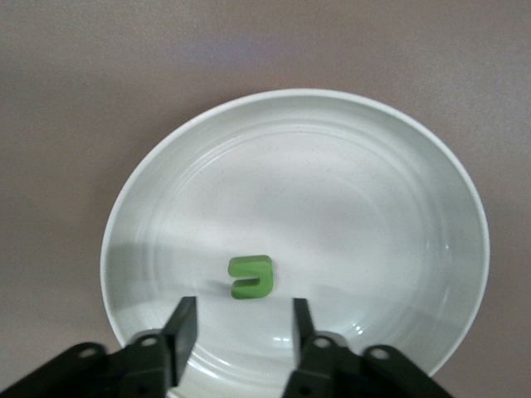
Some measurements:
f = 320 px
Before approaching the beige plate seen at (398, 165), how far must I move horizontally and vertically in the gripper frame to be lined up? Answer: right: 77 mm, up: 77 mm
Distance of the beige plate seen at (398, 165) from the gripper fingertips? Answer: 109 mm
